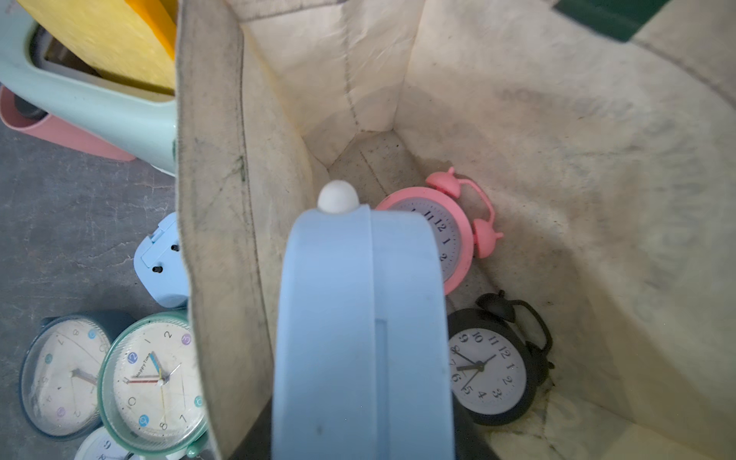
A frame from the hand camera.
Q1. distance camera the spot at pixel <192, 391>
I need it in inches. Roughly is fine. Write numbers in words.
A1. ten inches

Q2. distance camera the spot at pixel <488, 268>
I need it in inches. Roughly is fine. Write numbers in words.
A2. eleven inches

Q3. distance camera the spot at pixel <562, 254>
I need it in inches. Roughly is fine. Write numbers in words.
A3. nine inches

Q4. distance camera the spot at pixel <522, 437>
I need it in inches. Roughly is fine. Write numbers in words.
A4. nine inches

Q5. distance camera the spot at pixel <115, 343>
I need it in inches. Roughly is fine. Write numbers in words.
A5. ten inches

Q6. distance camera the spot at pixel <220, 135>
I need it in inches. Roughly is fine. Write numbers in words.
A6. four inches

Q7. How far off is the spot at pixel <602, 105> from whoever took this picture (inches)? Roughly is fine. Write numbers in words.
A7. six inches

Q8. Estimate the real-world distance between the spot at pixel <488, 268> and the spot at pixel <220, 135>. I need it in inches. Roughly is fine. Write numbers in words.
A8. eleven inches

